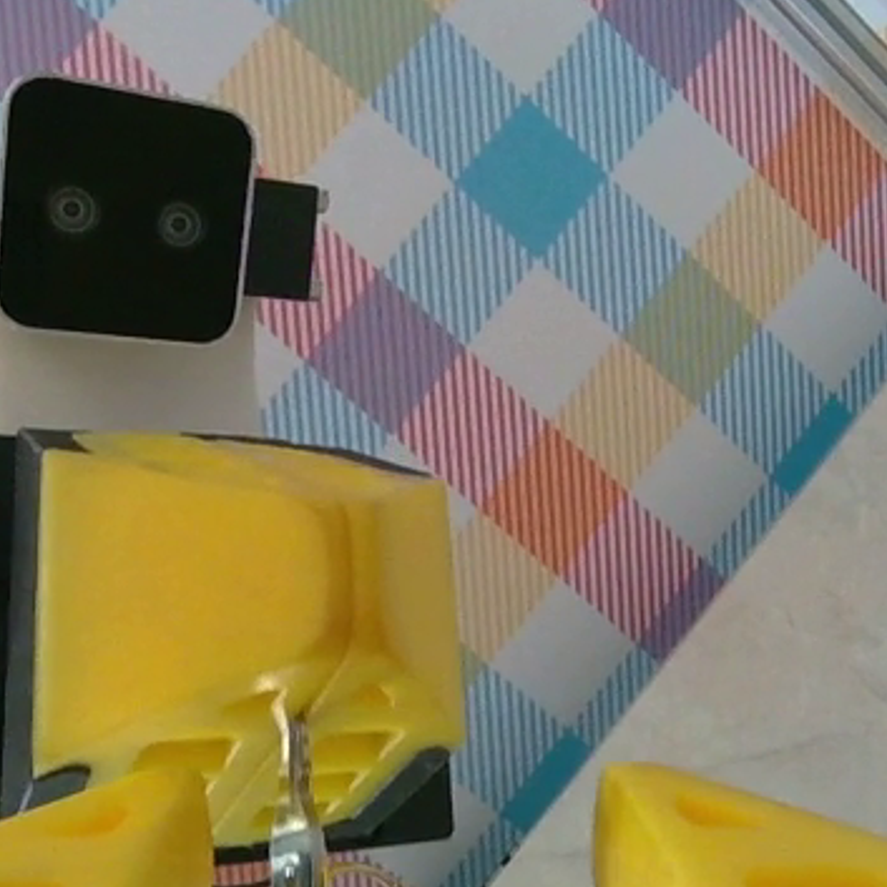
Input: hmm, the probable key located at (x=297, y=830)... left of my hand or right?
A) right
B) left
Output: B
